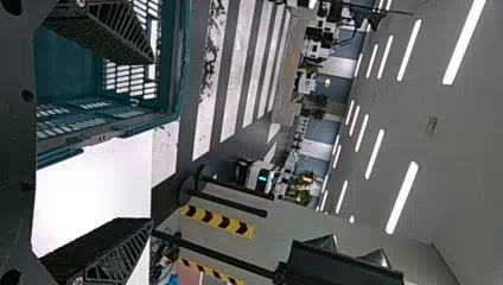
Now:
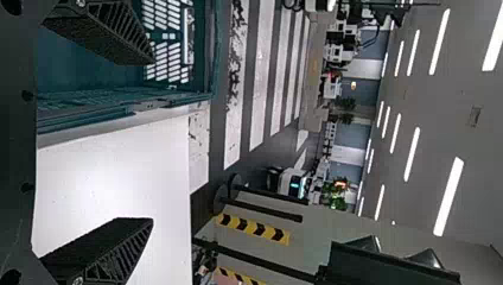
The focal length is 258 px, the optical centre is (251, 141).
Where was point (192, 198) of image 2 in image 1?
[156, 191]
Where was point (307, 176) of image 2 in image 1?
[276, 170]
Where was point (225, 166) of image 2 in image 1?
[194, 157]
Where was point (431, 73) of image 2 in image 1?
[399, 79]
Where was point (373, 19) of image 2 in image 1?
[351, 20]
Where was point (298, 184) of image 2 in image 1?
[266, 177]
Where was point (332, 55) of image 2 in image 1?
[310, 51]
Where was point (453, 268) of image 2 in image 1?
[398, 267]
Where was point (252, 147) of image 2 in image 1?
[222, 139]
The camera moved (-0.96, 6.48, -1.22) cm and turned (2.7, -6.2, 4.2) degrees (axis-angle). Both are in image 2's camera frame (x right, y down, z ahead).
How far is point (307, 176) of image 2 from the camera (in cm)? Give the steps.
Match in image 1: (276, 170)
Lens distortion: small
Corrected for the turn = (276, 170) rotated by (-2.7, 6.2, -4.2) degrees = (307, 180)
Shift in y = 180 − 176 = 4 px, too small to triangulate
Estimated depth ≈ 435.5 cm
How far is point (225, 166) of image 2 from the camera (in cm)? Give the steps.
Match in image 1: (194, 157)
Lens distortion: small
Corrected for the turn = (194, 157) rotated by (-2.7, 6.2, -4.2) degrees = (224, 172)
Shift in y = 172 − 166 = 6 px, too small to triangulate
Estimated depth ≈ 278.8 cm
